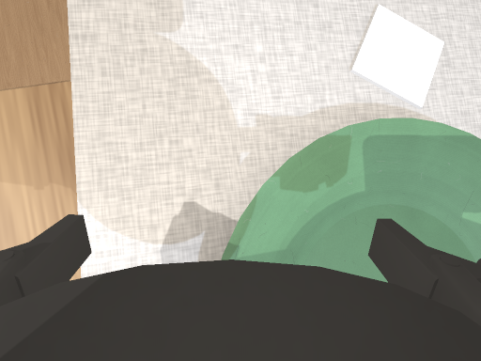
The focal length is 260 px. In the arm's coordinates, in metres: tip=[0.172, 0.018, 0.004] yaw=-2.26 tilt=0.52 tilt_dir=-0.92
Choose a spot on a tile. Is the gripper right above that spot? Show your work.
Tile: at (397, 56)
Spot straight below the gripper: (221, 228)
Error right in the picture ≈ 0.116 m
Error up in the picture ≈ 0.114 m
Picture right, in the arm's axes = (cos(yaw), sin(yaw)) = (cos(-2.26), sin(-2.26)) = (-0.636, -0.772)
Picture up, in the arm's axes = (-sin(yaw), cos(yaw)) = (0.772, -0.636)
Move = error right * picture right + error up * picture up = 0.116 * (-0.636, -0.772) + 0.114 * (0.772, -0.636) = (0.014, -0.162) m
Goal = tip + move = (0.172, 0.018) + (0.014, -0.162) = (0.186, -0.144) m
Distance to move = sqrt(0.014^2 + (-0.162)^2) = 0.163 m
Lined up (within 0.02 m)? 0.163 >= 0.02, so no
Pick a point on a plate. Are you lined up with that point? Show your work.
Plate: at (364, 188)
Spot straight below the gripper: (221, 228)
Error right in the picture ≈ 0.083 m
Error up in the picture ≈ 0.023 m
Picture right, in the arm's axes = (cos(yaw), sin(yaw)) = (cos(-2.26), sin(-2.26)) = (-0.636, -0.772)
Picture up, in the arm's axes = (-sin(yaw), cos(yaw)) = (0.772, -0.636)
Move = error right * picture right + error up * picture up = 0.083 * (-0.636, -0.772) + 0.023 * (0.772, -0.636) = (-0.035, -0.079) m
Goal = tip + move = (0.172, 0.018) + (-0.035, -0.079) = (0.137, -0.061) m
Distance to move = sqrt((-0.035)^2 + (-0.079)^2) = 0.086 m
Lined up (within 0.02 m)? 0.086 >= 0.02, so no
